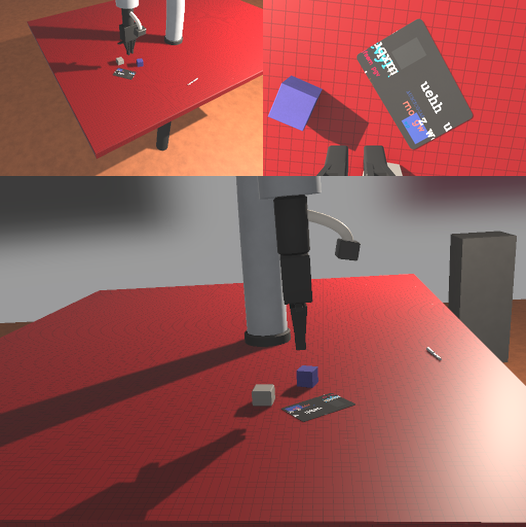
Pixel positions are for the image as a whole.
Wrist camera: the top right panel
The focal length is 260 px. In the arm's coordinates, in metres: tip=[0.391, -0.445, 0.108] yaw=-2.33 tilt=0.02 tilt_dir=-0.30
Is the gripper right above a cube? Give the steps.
Cube: at (294, 102)
Spot straight below the gripper: (356, 109)
Gap right in the image ≈ -0.040 m
Gap up in the image ≈ 0.013 m
Image right, in the arm's axes = (cos(yaw), sin(yaw)) = (cos(-2.33), sin(-2.33)) = (-0.688, -0.725)
Image up, in the arm's axes = (-sin(yaw), cos(yaw)) = (0.725, -0.688)
Move = gap right × image right + gap up × image up = -0.040 × (-0.688, -0.725) + 0.013 × (0.725, -0.688) = (0.037, 0.020) m
New position = tip + move = (0.391, -0.445) + (0.037, 0.020) = (0.428, -0.425) m
Distance to move = √(0.037² + 0.020²) = 0.042 m
Lined up (within 0.02 m)? 0.042 ≥ 0.02, so no
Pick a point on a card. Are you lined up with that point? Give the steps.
Card: at (415, 84)
Spot straight below the gripper: (356, 109)
Gap right in the image ≈ 0.043 m
Gap up in the image ≈ 0.020 m
Image right, in the arm's axes = (cos(yaw), sin(yaw)) = (cos(-2.33), sin(-2.33)) = (-0.688, -0.725)
Image up, in the arm's axes = (-sin(yaw), cos(yaw)) = (0.725, -0.688)
Move = gap right × image right + gap up × image up = 0.043 × (-0.688, -0.725) + 0.020 × (0.725, -0.688) = (-0.015, -0.045) m
New position = tip + move = (0.391, -0.445) + (-0.015, -0.045) = (0.376, -0.490) m
Distance to move = √((-0.015)² + (-0.045)²) = 0.047 m
Lined up (within 0.02 m)? 0.047 ≥ 0.02, so no
